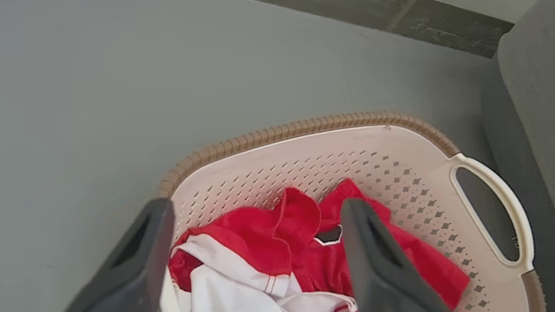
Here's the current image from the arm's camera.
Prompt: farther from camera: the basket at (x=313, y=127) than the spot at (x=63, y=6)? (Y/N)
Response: N

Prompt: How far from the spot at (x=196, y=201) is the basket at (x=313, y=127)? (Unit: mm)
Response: 107 millimeters

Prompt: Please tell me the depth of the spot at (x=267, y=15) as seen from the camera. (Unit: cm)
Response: 60.3 centimeters

